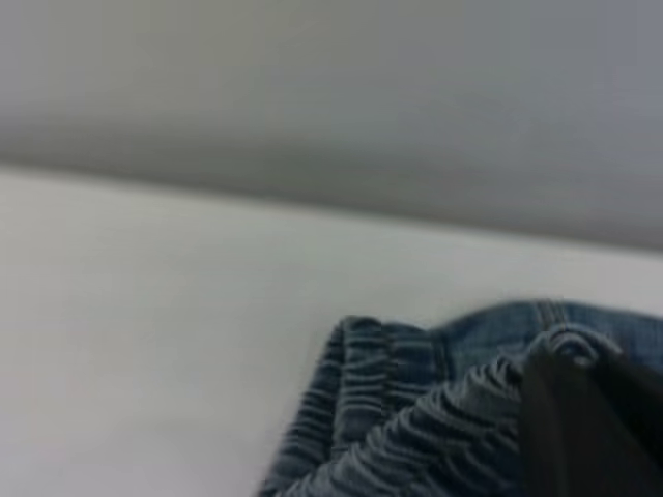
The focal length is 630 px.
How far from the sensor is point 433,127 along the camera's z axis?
422 millimetres

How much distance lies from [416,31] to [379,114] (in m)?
0.06

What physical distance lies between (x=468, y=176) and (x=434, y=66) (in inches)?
3.51

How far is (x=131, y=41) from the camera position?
0.40 metres

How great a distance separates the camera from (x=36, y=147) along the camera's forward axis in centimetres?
47.1

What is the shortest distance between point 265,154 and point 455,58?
5.74 inches

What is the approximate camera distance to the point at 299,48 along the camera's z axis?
1.289ft

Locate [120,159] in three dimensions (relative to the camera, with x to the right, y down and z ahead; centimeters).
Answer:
(-16.1, -7.1, 47.4)

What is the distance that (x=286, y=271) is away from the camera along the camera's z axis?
423 mm

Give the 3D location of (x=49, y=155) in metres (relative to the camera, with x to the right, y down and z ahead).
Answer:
(-0.213, -0.073, 0.472)

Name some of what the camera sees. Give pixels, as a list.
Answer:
- elastic waistband (414, 404)

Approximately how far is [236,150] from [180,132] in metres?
0.04

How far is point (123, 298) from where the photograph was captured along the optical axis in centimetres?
38.4

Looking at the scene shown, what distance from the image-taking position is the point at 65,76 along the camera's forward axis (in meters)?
0.43

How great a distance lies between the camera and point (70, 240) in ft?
1.31
